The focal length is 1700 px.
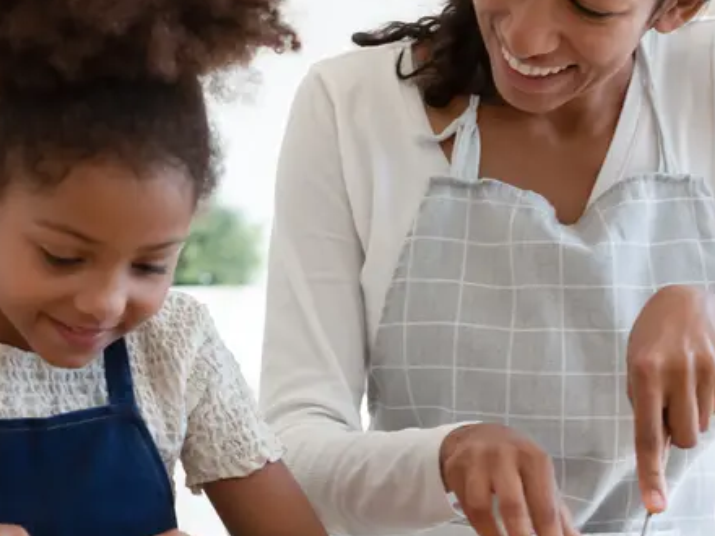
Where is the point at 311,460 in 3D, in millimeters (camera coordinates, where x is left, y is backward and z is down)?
(41, -1486, 169)

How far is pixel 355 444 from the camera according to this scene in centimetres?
146

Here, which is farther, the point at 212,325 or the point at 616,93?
the point at 616,93

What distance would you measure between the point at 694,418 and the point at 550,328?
1.04 ft

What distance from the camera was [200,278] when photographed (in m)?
3.02

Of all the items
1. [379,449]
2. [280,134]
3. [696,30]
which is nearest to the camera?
[379,449]

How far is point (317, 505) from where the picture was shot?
58.6 inches

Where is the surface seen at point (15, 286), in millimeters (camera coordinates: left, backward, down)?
(241, -1192, 13)

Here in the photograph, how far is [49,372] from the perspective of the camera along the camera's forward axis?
4.25 ft

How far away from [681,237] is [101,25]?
66 cm

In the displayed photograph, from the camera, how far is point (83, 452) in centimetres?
127

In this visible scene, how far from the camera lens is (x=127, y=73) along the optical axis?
4.02 feet

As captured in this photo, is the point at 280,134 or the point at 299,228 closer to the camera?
the point at 299,228

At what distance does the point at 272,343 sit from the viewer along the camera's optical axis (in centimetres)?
159

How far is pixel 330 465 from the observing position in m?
1.47

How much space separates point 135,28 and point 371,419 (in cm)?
59

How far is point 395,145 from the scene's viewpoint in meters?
1.63

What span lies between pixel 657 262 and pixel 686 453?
180 millimetres

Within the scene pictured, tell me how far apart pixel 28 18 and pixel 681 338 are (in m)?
0.53

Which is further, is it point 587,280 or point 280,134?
point 280,134

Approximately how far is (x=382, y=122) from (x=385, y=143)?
2 centimetres

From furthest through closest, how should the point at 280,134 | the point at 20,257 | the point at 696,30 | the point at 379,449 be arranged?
the point at 280,134, the point at 696,30, the point at 379,449, the point at 20,257

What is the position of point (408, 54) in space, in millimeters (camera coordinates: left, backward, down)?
(-51, -1684, -212)
